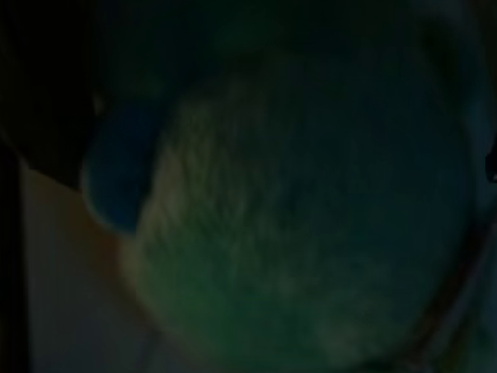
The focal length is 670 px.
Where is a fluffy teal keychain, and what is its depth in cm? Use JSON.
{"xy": [279, 167], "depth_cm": 8.5}
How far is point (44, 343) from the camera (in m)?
0.156
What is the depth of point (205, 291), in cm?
9.1
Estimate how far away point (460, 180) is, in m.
0.099
